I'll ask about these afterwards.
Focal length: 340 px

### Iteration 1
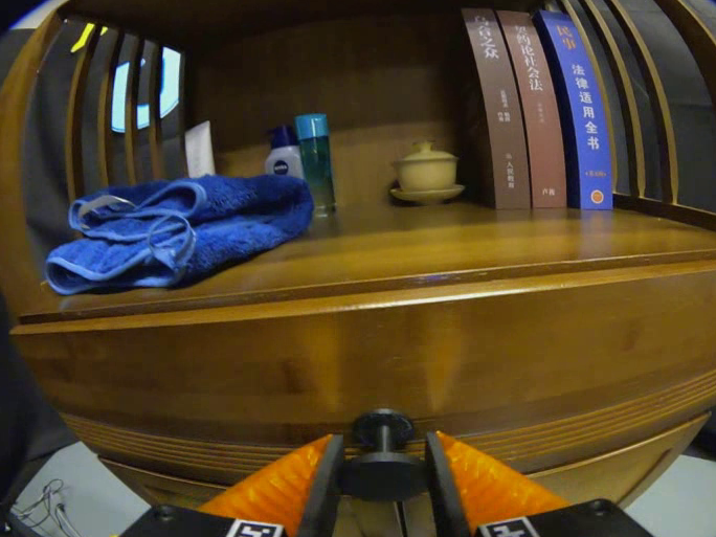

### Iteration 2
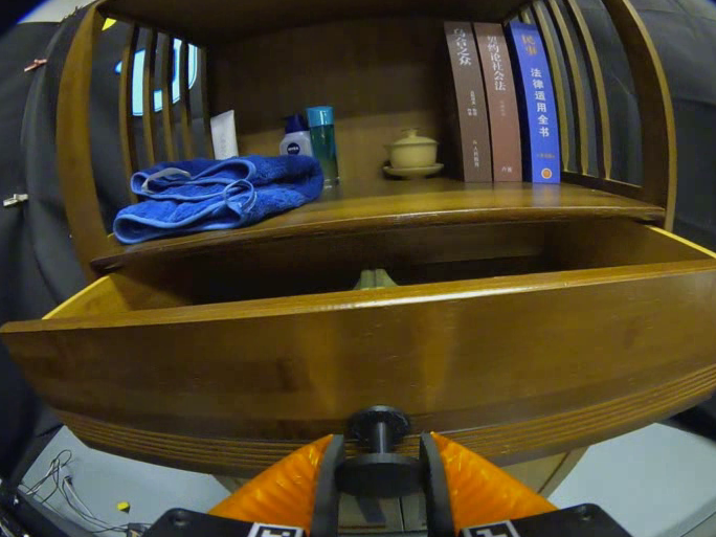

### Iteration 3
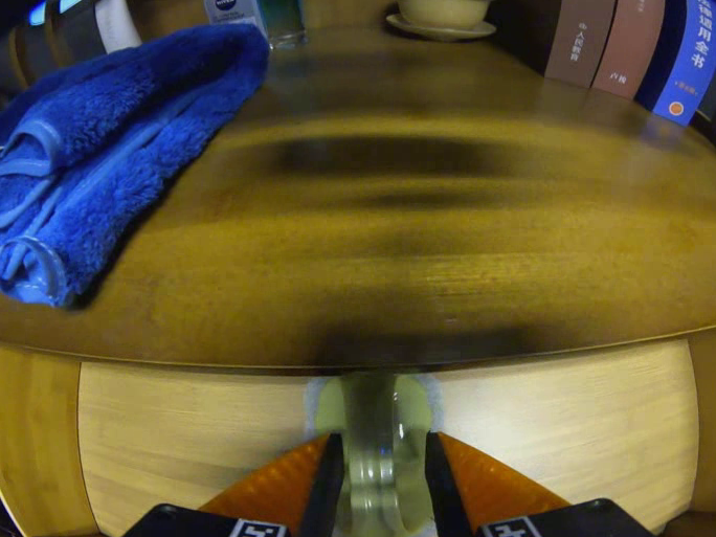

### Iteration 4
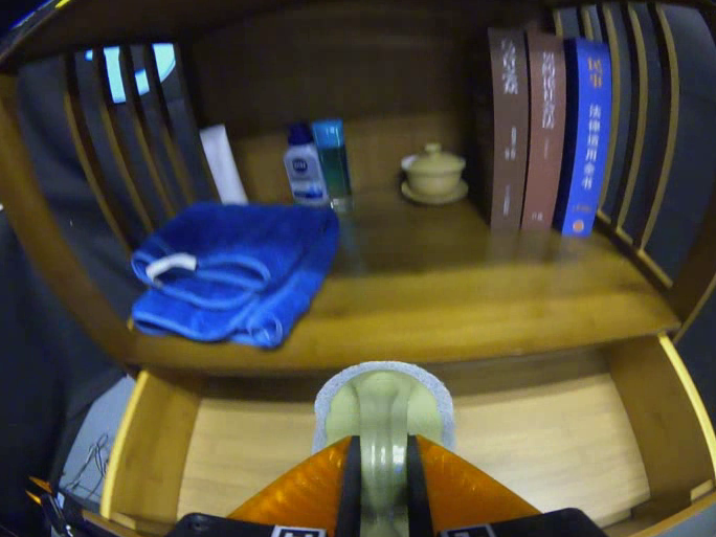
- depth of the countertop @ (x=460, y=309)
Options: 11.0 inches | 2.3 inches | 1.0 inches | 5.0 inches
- 11.0 inches
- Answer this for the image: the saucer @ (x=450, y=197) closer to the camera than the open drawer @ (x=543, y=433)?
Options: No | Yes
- No
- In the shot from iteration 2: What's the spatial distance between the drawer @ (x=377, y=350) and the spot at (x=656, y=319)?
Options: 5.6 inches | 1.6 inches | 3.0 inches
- 5.6 inches
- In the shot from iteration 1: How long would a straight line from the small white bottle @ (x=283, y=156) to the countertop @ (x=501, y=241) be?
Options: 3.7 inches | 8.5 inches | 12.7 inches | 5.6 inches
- 12.7 inches
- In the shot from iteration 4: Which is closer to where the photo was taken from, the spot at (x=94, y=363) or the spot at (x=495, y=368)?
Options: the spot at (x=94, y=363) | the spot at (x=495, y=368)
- the spot at (x=495, y=368)
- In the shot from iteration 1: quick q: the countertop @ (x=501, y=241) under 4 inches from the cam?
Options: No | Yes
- No
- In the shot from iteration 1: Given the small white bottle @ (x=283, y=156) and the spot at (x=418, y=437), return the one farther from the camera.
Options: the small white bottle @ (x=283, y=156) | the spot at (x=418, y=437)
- the small white bottle @ (x=283, y=156)
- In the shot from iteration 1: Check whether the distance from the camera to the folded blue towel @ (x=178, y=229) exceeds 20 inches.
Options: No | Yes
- No
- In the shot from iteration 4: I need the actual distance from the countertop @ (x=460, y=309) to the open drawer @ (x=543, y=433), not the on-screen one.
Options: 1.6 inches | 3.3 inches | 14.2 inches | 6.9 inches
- 6.9 inches
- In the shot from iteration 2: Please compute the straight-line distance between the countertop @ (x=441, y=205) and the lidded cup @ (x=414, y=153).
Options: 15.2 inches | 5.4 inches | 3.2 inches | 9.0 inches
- 9.0 inches
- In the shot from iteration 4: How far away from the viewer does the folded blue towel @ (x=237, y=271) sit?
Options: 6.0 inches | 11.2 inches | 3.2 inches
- 11.2 inches
